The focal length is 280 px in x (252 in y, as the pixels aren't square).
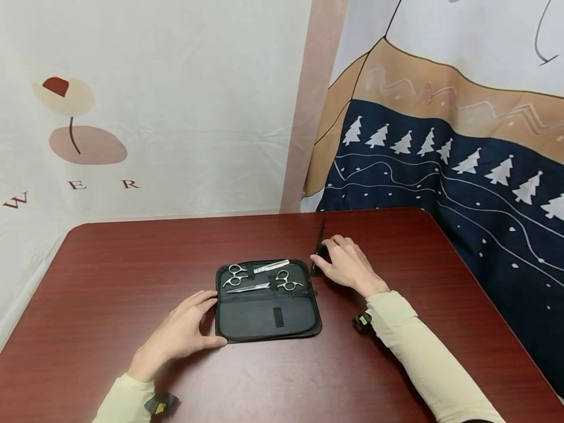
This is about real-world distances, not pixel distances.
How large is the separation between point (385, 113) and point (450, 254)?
1.354ft

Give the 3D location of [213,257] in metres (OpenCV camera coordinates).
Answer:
(-0.169, 0.126, 0.670)

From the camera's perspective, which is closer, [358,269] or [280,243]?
[358,269]

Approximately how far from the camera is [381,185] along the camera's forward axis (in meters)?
0.758

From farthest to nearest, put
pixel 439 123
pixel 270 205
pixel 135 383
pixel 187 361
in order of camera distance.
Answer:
1. pixel 270 205
2. pixel 439 123
3. pixel 187 361
4. pixel 135 383

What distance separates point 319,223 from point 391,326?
0.357 metres

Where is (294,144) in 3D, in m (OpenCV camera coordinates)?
(0.027, -0.160, 0.600)

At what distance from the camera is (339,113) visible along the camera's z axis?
56.9 centimetres

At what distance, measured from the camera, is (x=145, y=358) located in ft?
1.355

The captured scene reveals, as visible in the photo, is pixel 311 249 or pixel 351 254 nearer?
pixel 351 254

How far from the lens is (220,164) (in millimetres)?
615

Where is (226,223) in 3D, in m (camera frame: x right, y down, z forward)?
(-0.155, 0.036, 0.770)

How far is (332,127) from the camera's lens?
58.4 cm

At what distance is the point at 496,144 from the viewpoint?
59.3 centimetres

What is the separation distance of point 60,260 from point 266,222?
52.8 cm

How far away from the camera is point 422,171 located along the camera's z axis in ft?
2.359

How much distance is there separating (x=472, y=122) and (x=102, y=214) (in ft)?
2.896

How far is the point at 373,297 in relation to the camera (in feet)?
1.688

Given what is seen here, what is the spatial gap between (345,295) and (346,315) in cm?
4.9

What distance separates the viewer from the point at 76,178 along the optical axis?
23.69 inches

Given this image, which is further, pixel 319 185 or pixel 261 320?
pixel 319 185

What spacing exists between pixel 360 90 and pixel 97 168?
23.09 inches

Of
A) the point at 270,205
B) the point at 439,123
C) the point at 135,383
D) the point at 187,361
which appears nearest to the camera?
the point at 135,383
